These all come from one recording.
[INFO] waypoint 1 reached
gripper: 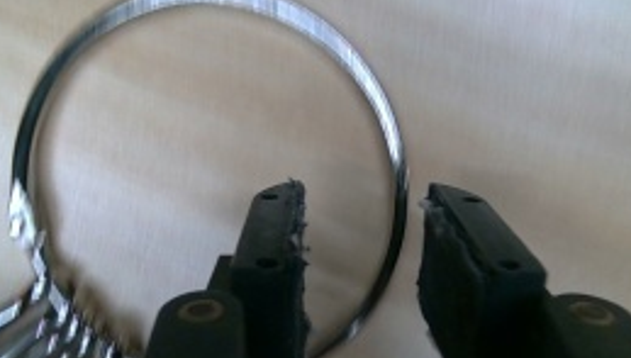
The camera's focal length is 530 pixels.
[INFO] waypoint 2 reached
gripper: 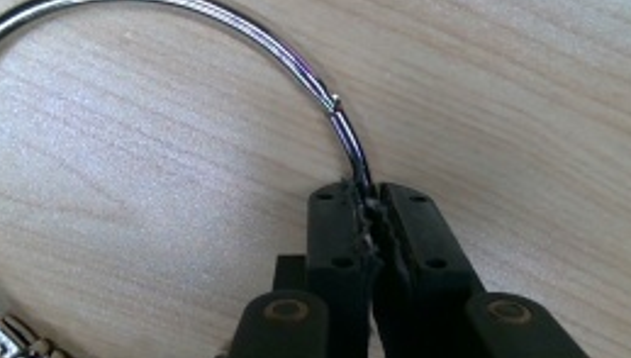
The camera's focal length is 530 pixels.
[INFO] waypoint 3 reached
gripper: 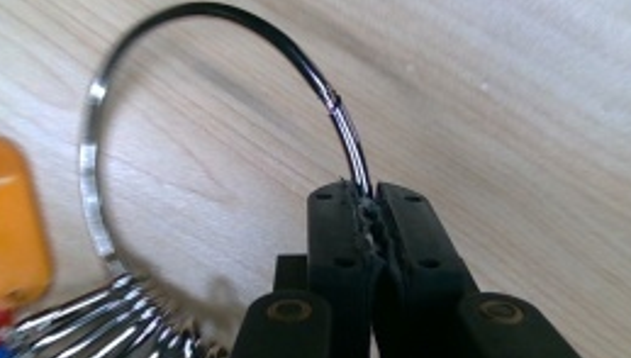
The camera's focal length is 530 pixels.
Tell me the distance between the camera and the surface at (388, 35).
~0.140 m
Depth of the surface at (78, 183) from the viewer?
~0.148 m
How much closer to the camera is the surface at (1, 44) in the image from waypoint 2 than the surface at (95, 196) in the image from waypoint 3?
0.050 m
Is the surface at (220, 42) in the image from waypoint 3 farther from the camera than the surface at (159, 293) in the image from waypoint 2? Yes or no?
Yes
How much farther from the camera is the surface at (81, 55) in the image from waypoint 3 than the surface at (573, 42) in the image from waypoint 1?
0.026 m
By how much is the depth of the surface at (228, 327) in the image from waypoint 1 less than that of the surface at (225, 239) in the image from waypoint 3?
0.083 m
